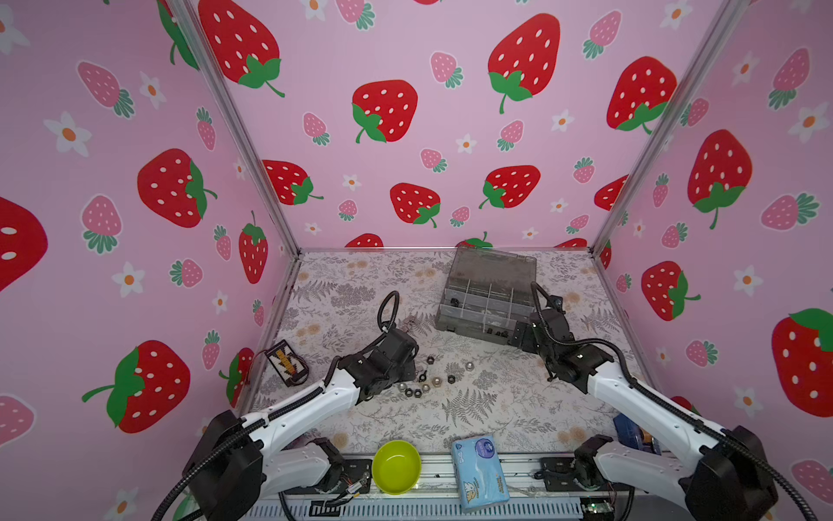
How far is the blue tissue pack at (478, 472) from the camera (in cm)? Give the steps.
Opposite edges: (455, 477), (501, 466)
Real size ≈ 10.6 cm
Size in the image = sqrt((501 - 455)^2 + (477 - 466)^2) = 47 px
Focal length ≈ 320 px
Depth = focal length * real size / size in the image = 320 * 10.6 / 47 = 72.2 cm
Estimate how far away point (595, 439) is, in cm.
68.9
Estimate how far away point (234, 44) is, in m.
0.75
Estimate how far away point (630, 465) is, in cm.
56.5
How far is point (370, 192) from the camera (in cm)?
108.4
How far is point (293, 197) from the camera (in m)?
1.09
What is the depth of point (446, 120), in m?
0.90
